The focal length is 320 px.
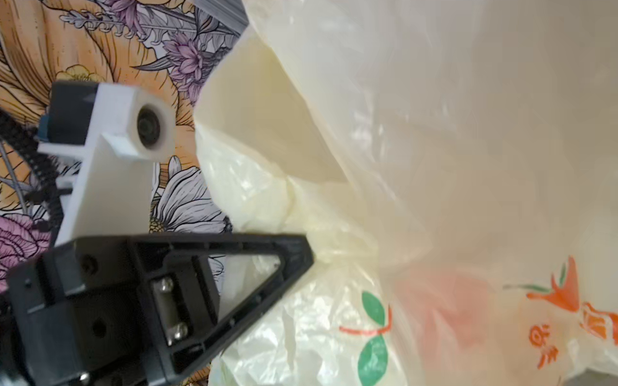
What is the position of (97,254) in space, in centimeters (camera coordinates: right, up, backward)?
(-8.3, -2.4, -14.2)

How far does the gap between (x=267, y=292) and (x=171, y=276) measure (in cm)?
4.4

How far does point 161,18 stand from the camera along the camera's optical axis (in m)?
0.649

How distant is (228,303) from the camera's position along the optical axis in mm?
167

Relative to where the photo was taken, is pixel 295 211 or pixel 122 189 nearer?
pixel 295 211

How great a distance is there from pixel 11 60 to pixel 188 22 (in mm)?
267

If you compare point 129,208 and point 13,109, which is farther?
point 13,109

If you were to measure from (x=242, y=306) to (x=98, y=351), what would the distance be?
0.056 m

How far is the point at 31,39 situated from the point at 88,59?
63mm

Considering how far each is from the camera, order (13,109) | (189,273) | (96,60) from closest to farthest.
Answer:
1. (189,273)
2. (13,109)
3. (96,60)

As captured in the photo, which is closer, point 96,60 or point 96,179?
point 96,179

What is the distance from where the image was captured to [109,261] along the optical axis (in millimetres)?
145

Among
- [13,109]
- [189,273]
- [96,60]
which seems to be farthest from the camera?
[96,60]

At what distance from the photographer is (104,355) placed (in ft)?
0.444

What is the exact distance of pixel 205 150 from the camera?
17.2cm

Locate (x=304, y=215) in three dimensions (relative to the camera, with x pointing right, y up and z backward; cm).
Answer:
(-0.1, -1.1, -15.6)

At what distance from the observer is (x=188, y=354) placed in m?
0.152

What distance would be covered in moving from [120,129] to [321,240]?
107 millimetres

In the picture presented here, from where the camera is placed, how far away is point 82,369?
0.127m

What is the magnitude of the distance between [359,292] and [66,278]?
115 mm

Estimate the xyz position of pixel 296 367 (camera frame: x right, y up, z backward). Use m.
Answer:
(-0.006, -0.083, -0.158)

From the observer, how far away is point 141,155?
0.180 m

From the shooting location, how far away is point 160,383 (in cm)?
14.6
